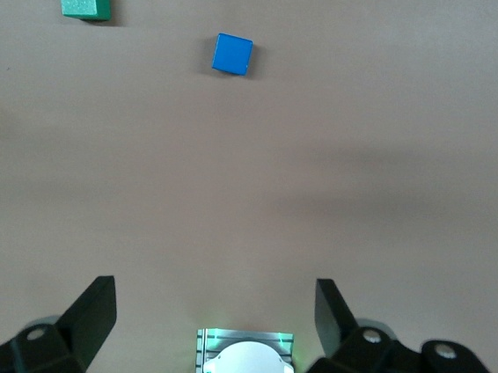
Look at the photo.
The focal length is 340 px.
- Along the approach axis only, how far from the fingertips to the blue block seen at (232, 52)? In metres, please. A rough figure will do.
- About 0.34 metres.
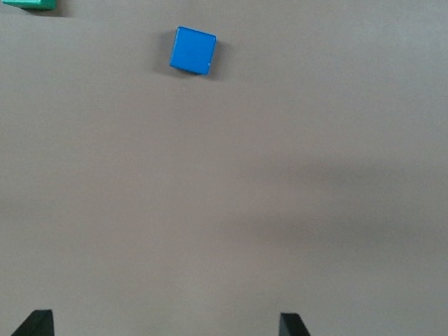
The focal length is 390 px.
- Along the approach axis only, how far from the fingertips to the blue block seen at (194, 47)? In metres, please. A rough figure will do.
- About 0.34 metres.
